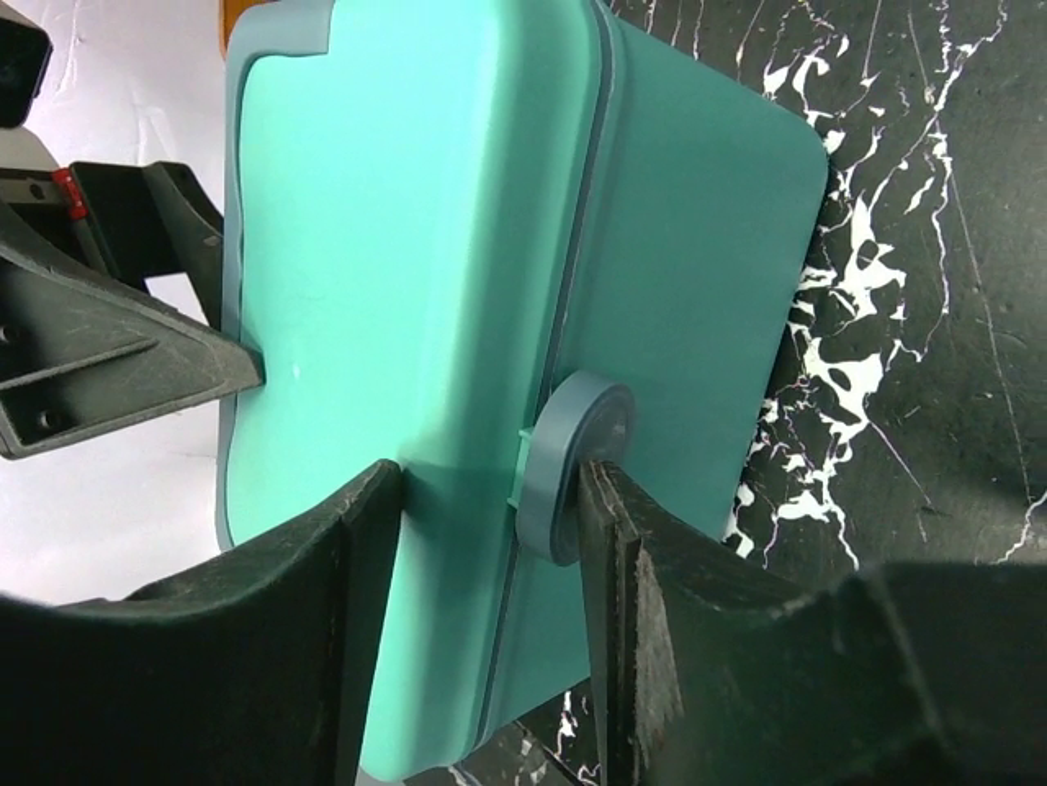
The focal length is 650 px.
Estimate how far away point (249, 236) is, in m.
0.209
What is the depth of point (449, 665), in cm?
16.4
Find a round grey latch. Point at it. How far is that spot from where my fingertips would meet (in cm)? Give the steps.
Where the fingertips would meet: pixel (489, 471), depth: about 14.9 cm
Round grey latch: pixel (573, 464), depth: about 14.3 cm
Forward = object depth - fingertip depth = 14.3 - 14.9 = -0.6 cm
Right of the fingertips: about 1.9 cm
Down from the fingertips: about -0.2 cm
Total distance = sqrt(forward^2 + right^2 + down^2) = sqrt((-0.6)^2 + 1.9^2 + (-0.2)^2) = 2.0 cm
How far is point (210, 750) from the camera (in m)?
0.061
